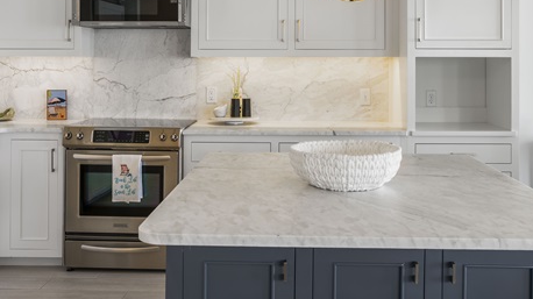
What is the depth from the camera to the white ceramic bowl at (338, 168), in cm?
225.6
